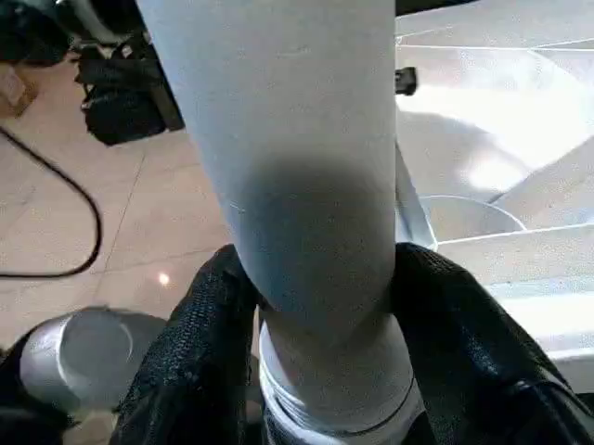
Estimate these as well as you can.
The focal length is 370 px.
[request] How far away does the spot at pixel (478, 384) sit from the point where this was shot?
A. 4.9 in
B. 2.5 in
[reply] B
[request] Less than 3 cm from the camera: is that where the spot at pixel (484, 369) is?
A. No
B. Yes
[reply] A
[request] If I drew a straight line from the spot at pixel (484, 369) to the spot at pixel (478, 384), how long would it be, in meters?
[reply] 0.003 m.
